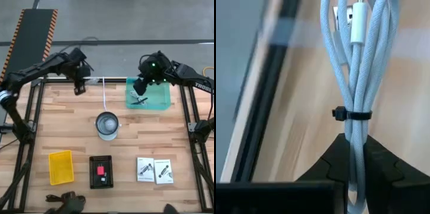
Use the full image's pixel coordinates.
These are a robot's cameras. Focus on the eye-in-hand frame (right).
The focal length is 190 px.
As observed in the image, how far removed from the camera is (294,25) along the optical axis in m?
0.262

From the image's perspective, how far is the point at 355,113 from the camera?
8.6 cm

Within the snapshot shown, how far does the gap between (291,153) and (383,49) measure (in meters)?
0.204

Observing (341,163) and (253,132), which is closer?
(341,163)

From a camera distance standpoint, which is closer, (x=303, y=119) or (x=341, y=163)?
(x=341, y=163)

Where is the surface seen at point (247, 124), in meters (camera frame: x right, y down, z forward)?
(-0.096, 0.022, 0.253)

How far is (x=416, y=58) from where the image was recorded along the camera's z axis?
24.4 cm

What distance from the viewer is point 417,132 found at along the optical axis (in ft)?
0.787

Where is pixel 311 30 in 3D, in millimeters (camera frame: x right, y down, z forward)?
(-15, -102, 260)

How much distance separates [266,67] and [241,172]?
5.45 inches

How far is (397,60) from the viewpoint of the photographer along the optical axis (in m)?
0.247

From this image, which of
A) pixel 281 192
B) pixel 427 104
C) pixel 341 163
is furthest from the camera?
pixel 427 104

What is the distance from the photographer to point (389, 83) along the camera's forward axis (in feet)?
0.808

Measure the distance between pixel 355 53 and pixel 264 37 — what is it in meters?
0.197

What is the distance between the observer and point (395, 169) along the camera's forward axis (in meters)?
0.064

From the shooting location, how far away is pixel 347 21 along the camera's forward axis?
0.087 metres

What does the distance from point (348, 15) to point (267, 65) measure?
0.182 meters
